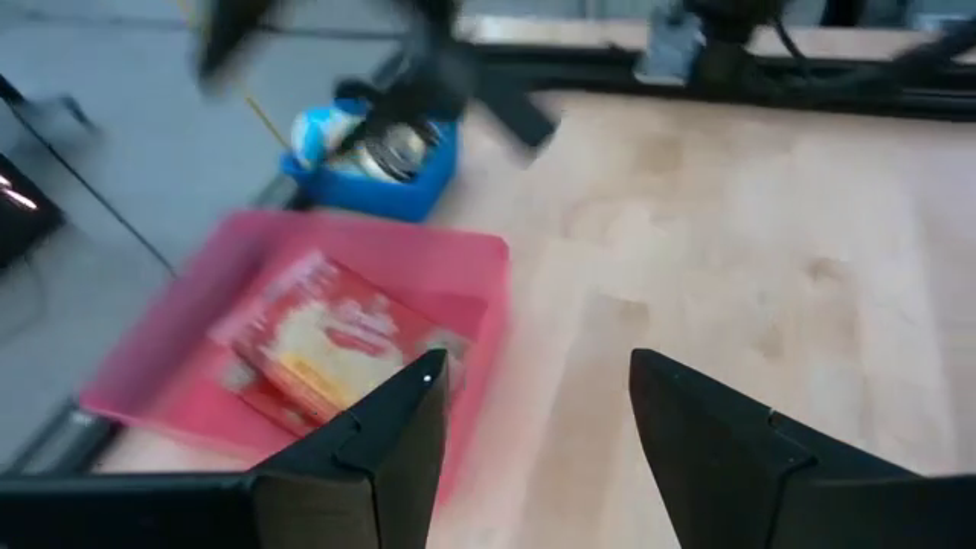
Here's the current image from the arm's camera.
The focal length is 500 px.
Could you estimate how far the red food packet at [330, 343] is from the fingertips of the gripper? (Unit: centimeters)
26.8 cm
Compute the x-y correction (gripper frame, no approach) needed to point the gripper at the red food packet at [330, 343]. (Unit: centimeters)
left: 12.4 cm / down: 10.4 cm
